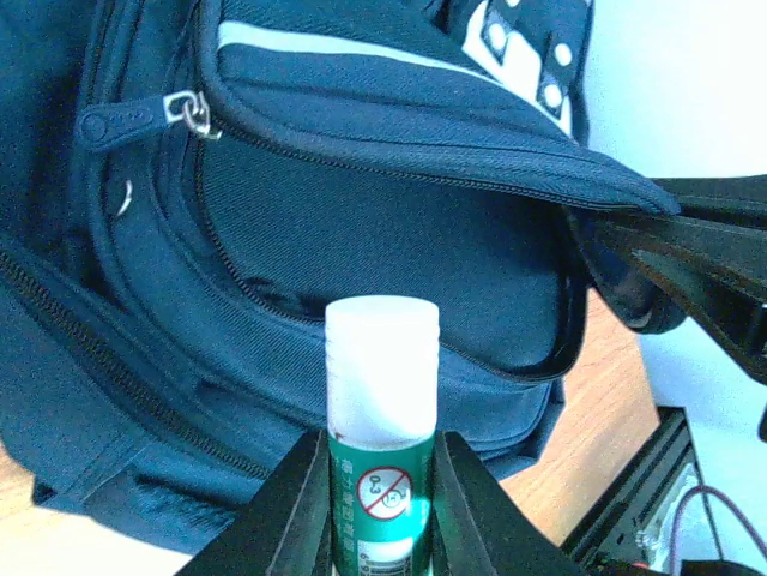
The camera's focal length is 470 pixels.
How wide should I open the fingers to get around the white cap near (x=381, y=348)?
Probably around 0.019 m.
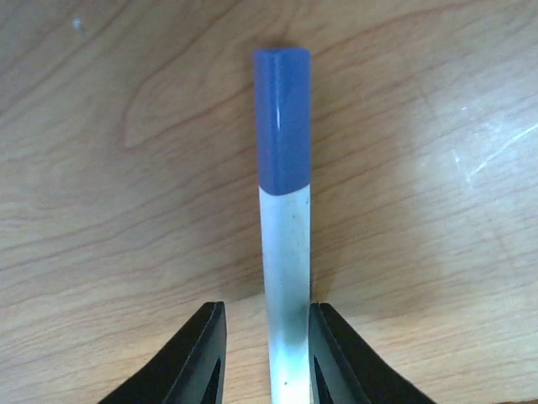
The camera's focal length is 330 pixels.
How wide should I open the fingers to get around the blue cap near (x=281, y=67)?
Probably around 0.012 m.
